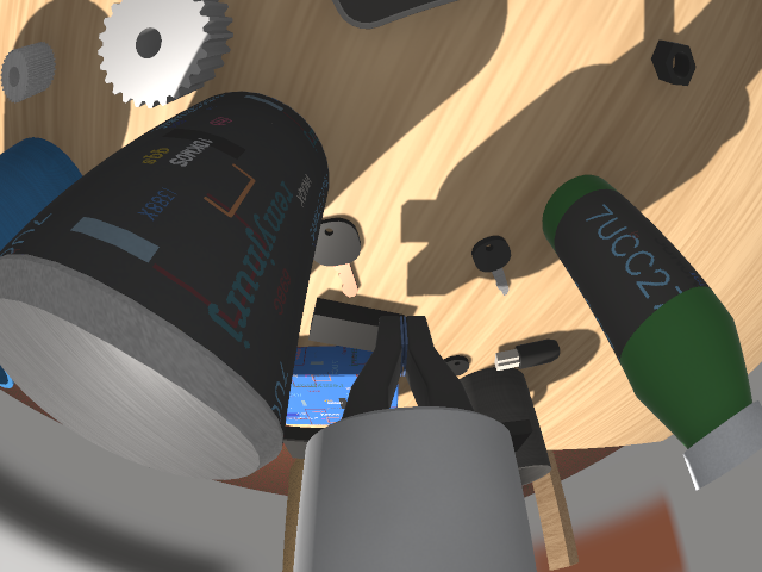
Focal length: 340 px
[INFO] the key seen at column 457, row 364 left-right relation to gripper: right
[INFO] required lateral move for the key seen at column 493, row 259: right
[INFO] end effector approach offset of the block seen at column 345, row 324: 1.2cm
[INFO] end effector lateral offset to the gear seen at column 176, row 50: left: 7.6cm
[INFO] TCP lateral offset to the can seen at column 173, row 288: left: 3.8cm
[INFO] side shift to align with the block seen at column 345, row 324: left: 2.8cm
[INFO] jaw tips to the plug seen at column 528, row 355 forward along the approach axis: 1.7cm
